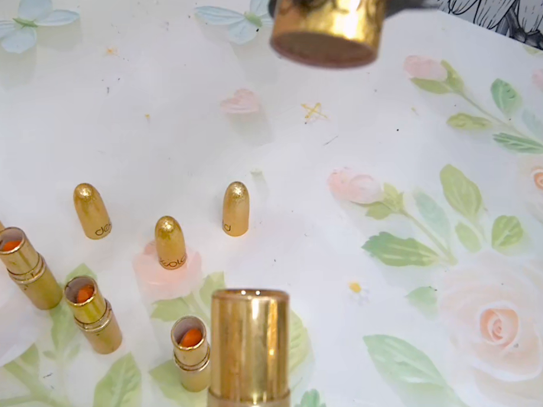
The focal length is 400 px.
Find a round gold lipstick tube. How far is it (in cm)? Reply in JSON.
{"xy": [20, 257], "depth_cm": 21.6}
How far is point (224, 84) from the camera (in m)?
0.392
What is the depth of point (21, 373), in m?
0.235
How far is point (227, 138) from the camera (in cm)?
35.1
